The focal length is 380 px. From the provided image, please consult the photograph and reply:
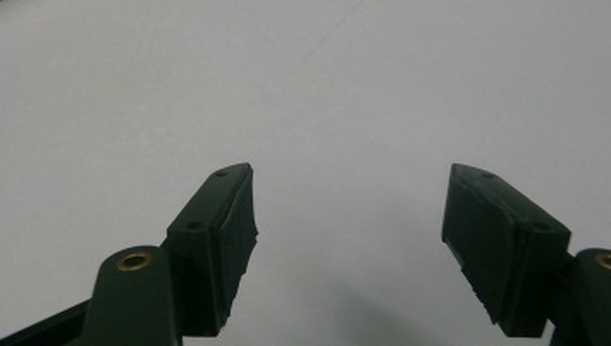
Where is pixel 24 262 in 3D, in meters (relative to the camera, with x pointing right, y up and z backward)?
(-0.121, -0.039, -0.164)

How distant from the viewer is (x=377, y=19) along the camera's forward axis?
24.3cm

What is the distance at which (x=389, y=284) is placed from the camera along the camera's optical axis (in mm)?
134

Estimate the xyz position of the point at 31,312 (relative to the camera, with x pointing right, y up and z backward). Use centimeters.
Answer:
(-10.7, -5.5, -14.9)

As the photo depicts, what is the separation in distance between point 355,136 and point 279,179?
0.043 metres

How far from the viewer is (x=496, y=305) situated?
0.250ft

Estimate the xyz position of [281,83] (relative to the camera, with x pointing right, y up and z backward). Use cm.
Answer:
(-1.4, 5.1, -21.5)

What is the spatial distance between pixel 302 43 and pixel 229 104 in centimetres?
6.4

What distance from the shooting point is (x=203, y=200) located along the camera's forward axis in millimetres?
83

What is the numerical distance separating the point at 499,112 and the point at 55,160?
0.229m

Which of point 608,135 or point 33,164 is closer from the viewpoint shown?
point 608,135

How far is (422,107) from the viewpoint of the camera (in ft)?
0.615

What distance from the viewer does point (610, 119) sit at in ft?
0.544

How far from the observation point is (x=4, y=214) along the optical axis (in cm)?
18.4

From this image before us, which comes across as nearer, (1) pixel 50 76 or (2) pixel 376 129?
(2) pixel 376 129

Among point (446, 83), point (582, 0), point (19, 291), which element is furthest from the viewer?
point (582, 0)

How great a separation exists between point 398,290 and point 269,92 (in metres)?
0.130

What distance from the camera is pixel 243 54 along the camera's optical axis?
0.238m

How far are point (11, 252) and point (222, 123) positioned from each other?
11.1 centimetres

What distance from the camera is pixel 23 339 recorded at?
0.202 feet

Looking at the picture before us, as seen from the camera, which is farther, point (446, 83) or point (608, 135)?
point (446, 83)

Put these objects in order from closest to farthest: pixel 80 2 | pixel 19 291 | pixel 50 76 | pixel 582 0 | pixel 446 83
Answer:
pixel 19 291, pixel 446 83, pixel 582 0, pixel 50 76, pixel 80 2

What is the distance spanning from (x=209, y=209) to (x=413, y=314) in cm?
8.5
